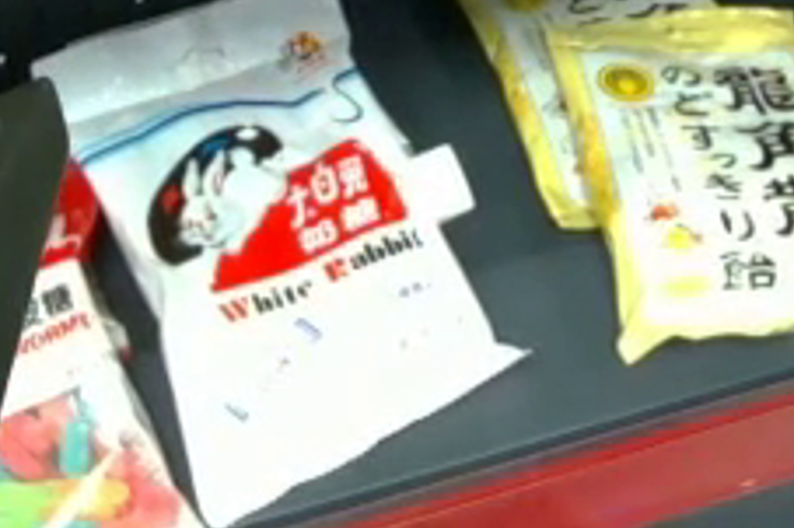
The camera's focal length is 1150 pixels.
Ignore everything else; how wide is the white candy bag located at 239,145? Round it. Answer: 12 centimetres or so.
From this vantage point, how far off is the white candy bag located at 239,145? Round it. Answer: Maybe 48 centimetres.
